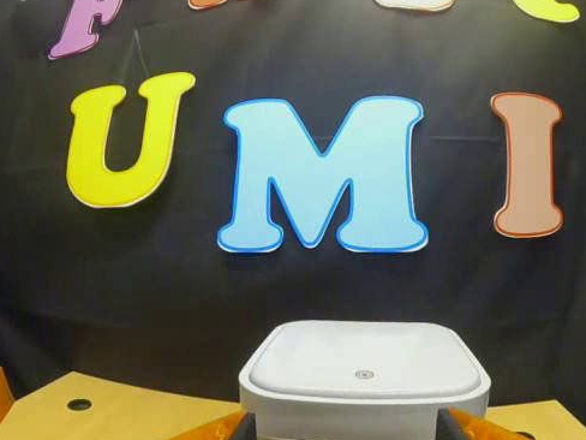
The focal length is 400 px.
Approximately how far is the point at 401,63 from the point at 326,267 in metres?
0.44

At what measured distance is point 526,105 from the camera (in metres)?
0.58

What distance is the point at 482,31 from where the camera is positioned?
60.9 cm

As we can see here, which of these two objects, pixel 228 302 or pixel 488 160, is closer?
pixel 488 160

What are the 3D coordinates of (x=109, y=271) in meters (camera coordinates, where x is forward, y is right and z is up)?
(0.710, -0.377, -0.108)

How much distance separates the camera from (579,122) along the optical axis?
567 millimetres

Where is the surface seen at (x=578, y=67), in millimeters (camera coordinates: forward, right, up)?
(565, 564, 380)

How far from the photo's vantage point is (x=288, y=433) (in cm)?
23.2

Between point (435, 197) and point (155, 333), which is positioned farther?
point (155, 333)

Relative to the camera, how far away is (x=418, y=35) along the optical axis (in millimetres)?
630

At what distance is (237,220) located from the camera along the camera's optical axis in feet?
2.12

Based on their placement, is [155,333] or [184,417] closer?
[184,417]

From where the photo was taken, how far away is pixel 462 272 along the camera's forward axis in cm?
60.8

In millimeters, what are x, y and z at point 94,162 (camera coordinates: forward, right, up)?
(710, -415, 140)

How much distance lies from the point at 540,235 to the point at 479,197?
0.15 m

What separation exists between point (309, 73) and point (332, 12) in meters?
0.18

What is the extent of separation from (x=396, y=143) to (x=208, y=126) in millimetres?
341

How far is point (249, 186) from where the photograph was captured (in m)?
0.65

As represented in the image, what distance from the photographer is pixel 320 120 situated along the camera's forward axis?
0.64m

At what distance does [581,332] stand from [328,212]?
0.57 meters

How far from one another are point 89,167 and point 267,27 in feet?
1.57
